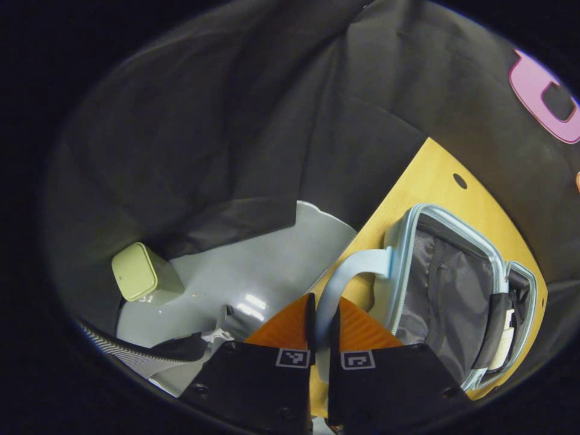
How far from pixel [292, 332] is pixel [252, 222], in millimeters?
830 millimeters
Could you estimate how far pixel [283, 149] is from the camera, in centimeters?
67.0 centimeters
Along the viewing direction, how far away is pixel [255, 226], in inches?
36.5 inches
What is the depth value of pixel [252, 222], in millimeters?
900 millimeters
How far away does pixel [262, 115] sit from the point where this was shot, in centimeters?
52.1 centimeters
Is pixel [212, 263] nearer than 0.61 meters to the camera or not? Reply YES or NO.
NO
